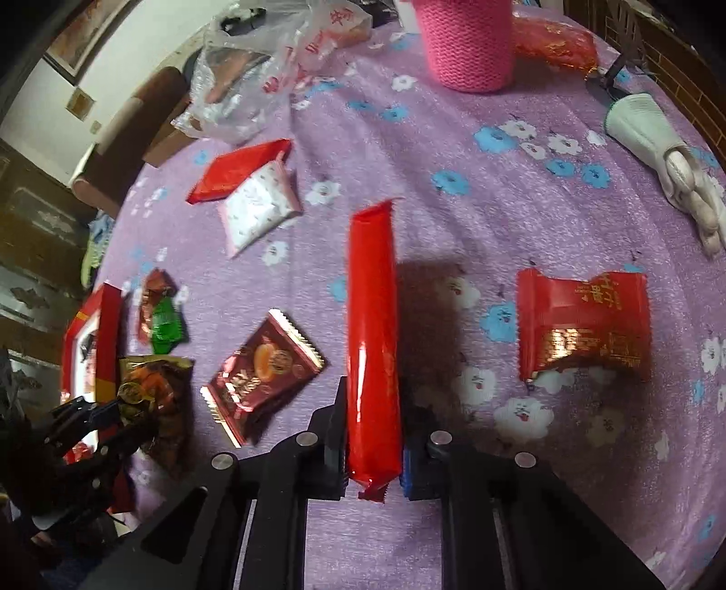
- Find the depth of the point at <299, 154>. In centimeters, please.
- 20.1 centimeters
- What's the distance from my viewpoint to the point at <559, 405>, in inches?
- 4.0 inches
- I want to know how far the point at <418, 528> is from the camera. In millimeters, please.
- 104 millimeters
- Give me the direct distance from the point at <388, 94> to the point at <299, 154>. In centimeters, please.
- 9.4 centimeters
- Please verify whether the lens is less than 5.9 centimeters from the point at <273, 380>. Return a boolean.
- False
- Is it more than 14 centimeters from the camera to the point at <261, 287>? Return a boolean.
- True
